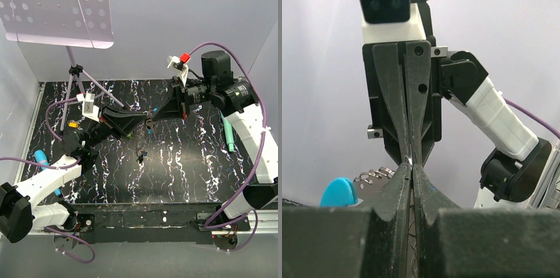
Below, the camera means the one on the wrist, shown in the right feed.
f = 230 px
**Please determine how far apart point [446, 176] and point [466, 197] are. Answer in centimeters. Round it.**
10 centimeters

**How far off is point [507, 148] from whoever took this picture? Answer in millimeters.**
409 millimeters

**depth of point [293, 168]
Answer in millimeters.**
766 millimeters

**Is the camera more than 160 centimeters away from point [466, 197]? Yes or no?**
no

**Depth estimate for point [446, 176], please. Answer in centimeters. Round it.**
77 centimeters

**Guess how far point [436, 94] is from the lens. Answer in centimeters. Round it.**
23 centimeters

